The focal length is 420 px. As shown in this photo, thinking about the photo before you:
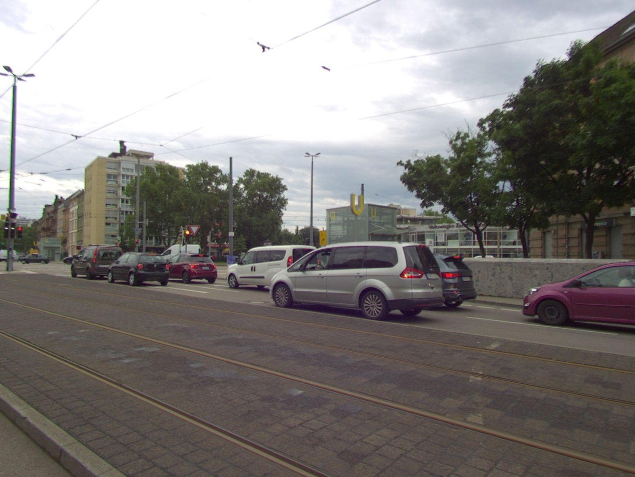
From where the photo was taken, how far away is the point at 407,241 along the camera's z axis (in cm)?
916

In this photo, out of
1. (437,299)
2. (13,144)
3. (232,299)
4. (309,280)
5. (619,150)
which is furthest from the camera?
(13,144)

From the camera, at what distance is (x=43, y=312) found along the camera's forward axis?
9.36m

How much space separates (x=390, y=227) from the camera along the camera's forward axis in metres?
25.8

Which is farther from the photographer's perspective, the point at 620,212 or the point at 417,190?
the point at 417,190

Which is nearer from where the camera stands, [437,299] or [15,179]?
[437,299]

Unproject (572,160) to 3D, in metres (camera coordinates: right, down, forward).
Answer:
(11.63, -3.45, 20.00)

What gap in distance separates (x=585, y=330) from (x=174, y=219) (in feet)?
252

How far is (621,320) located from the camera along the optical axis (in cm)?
884

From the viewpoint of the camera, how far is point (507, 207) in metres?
29.7

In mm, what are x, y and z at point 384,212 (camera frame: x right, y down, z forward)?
(4036, -1549, 25732)

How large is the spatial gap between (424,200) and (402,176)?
15.2 feet

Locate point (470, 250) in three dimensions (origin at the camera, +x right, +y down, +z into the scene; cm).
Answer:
(2578, 191, 7277)

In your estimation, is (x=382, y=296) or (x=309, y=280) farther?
(x=309, y=280)

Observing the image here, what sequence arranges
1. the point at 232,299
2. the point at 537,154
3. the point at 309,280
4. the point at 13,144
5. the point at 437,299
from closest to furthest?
the point at 437,299 → the point at 309,280 → the point at 232,299 → the point at 537,154 → the point at 13,144

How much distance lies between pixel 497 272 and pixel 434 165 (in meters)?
21.4

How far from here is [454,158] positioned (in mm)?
30099

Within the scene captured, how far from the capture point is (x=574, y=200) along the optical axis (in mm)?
22530

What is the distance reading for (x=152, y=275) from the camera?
697 inches

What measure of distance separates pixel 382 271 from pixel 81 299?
912 centimetres

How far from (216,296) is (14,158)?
25172 millimetres

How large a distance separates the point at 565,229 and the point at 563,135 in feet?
43.4

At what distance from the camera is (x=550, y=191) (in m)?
24.1
